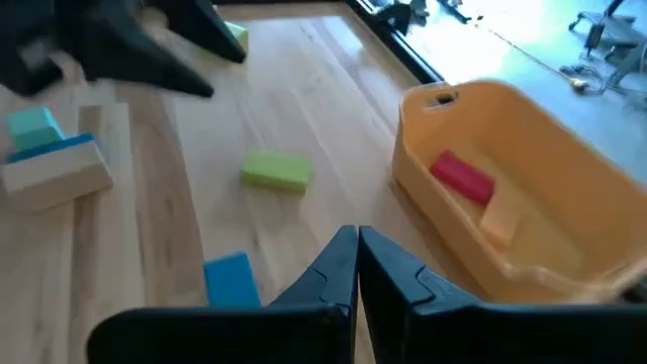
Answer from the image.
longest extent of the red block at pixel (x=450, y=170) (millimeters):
62
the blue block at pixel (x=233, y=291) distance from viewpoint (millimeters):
211
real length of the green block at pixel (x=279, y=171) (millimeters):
61
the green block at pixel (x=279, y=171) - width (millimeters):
33
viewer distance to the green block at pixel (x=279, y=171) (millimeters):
301
